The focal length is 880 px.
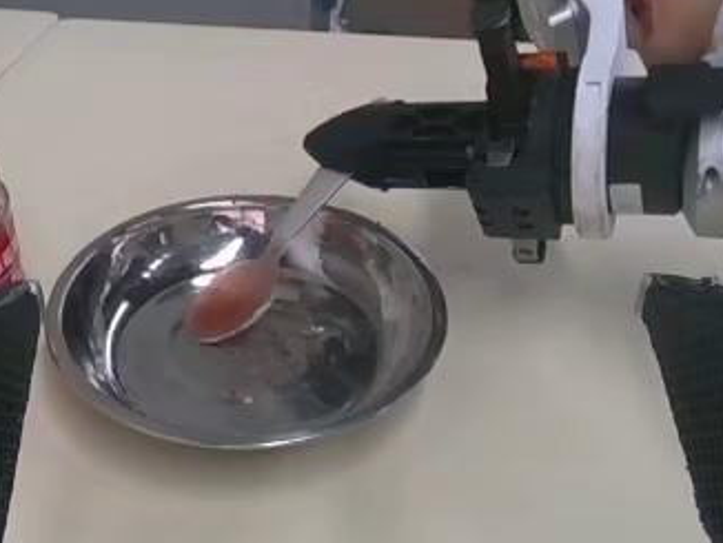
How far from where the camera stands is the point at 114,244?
1.084ft

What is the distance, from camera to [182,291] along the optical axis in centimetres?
33.6

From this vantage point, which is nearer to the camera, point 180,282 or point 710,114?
point 710,114

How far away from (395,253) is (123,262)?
0.341ft

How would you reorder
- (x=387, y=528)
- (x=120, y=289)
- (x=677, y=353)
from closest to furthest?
(x=677, y=353), (x=387, y=528), (x=120, y=289)

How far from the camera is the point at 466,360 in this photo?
328mm

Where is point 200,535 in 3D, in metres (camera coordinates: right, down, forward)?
(-0.048, 0.078, 0.258)

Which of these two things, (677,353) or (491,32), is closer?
(677,353)

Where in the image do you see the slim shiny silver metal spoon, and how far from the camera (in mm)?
(236,298), 332 mm

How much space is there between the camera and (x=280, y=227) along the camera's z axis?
13.68 inches

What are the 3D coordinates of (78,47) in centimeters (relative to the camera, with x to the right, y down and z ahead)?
(-19.2, -15.2, 57.2)

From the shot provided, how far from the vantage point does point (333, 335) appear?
1.069 ft

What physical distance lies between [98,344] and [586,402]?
0.171 metres

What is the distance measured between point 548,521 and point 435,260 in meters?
0.134

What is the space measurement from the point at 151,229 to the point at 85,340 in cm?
5.9

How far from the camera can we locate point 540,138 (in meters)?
0.291

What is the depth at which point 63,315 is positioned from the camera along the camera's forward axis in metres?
0.298

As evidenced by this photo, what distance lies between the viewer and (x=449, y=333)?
339mm
